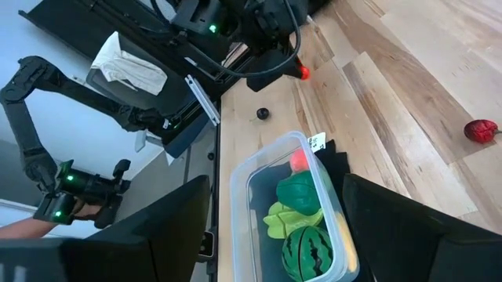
<question>Quick check: fingertips to the small white tag at (318, 139), along the approach axis, how far? Roughly is fine.</question>
<answer>10 inches.</answer>
<question>Is the target, the small white tag at (318, 139), left or right of where the fingers are?</question>
<answer>Right.</answer>
